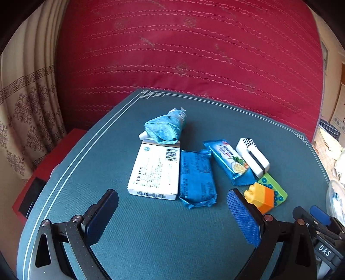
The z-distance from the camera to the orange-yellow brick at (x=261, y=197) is 0.15 meters.
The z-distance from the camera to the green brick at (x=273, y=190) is 0.16 meters.
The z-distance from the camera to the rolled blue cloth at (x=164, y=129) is 0.20 meters.
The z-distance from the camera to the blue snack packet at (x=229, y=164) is 0.20 meters.
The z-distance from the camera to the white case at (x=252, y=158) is 0.18 meters.
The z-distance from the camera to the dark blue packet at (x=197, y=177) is 0.18 meters.
